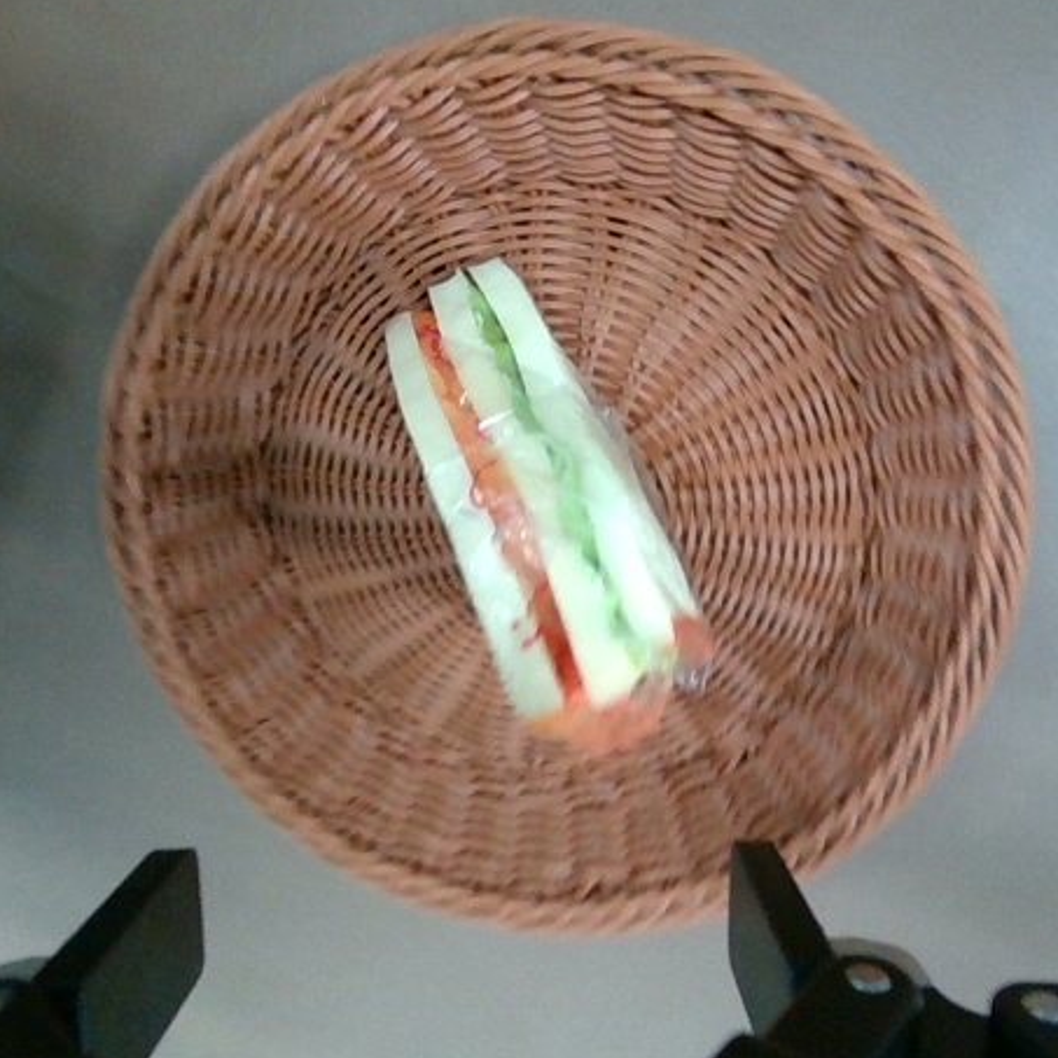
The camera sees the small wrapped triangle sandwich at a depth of 0.231 m.
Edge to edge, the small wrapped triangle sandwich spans 0.050 m.
